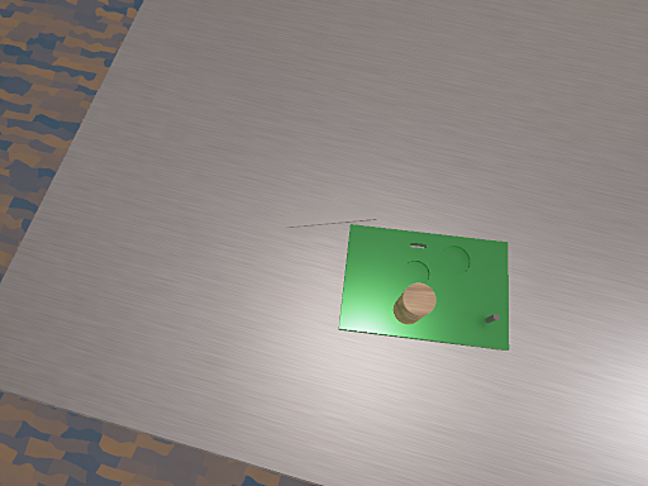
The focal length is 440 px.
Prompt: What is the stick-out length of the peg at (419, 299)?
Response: approximately 59 mm

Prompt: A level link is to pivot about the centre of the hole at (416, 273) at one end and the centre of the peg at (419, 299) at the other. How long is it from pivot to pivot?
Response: approximately 40 mm

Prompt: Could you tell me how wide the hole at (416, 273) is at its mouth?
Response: approximately 28 mm

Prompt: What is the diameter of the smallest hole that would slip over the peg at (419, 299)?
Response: approximately 29 mm

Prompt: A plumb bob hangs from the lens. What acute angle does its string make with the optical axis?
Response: approximately 18 degrees

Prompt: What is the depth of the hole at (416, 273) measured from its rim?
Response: approximately 5 mm

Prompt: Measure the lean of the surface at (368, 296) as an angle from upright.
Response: approximately 90 degrees

